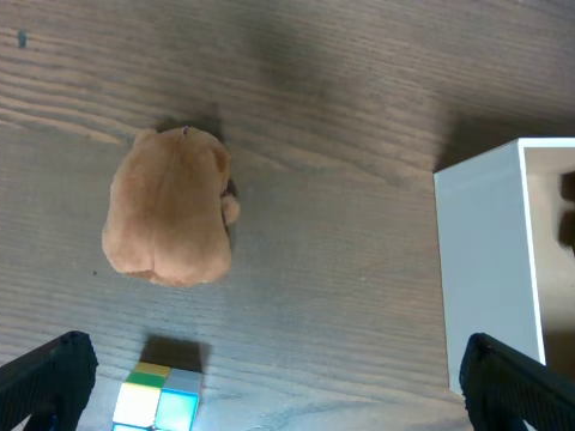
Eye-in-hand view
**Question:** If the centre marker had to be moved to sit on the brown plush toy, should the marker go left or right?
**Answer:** left

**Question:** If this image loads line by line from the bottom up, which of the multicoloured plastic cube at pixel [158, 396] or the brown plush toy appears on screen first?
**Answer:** the multicoloured plastic cube

